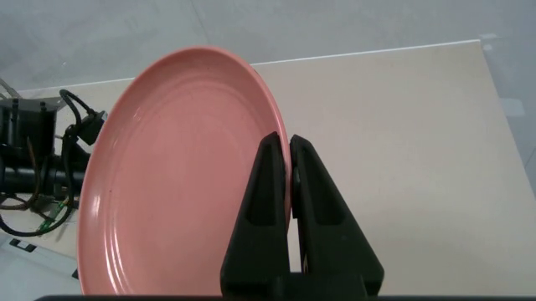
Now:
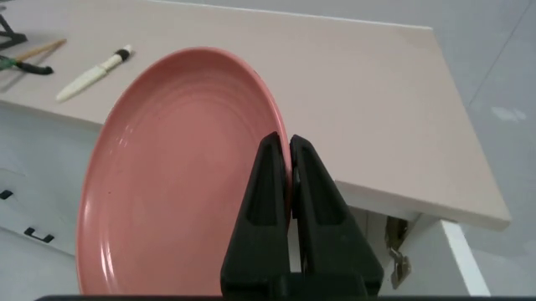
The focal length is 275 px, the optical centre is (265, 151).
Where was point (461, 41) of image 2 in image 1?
[526, 42]
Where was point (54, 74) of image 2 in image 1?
hidden
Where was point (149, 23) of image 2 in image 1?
hidden
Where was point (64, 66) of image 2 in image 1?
hidden
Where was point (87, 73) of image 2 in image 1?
hidden
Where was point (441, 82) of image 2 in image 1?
[493, 150]
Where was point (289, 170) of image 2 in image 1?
on the gripper
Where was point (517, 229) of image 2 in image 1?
out of view
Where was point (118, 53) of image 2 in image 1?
hidden
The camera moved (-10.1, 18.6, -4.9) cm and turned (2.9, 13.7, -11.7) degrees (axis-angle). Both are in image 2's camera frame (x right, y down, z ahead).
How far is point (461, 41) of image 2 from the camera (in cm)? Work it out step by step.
Match in image 1: (526, 42)
Lens distortion: small
With the camera's turn undone = (526, 42) rotated by (-2.9, -13.7, 11.7) degrees = (432, 114)
Disparity in y = 114 - 41 = 73 px
Pixels from centre = 114 - 151 = -37 px
Depth = (focal length * move down - pixels from centre * move ahead) / disparity = (275 * 18.6 - (-37) * (-4.9)) / 73 = (5115 - 181.3) / 73 = 4933.7 / 73 = 67.6 cm
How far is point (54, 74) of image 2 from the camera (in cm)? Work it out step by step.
Match in image 1: hidden, so can't triangulate
Depth ~ 46.3 cm
